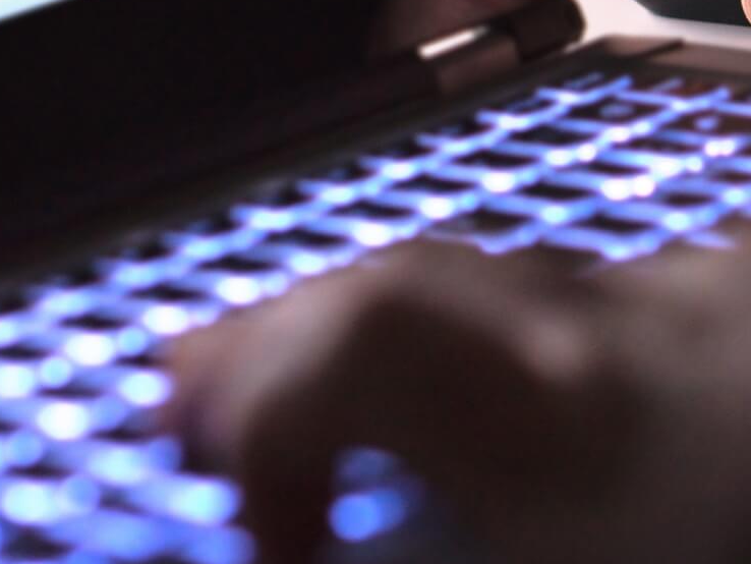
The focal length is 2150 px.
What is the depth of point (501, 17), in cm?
36.9
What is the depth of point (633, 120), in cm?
32.8
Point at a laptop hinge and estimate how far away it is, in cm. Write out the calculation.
Location: (503, 45)
Edge pixels: (434, 72), (580, 13)
Size in the image = sqrt((580 - 434)^2 + (72 - 13)^2) = 157 px
Actual size: about 2.7 cm
Depth = focal length * actual size / size in the image = 2150 * 2.7 / 157 = 37.0 cm
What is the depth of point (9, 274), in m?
0.315
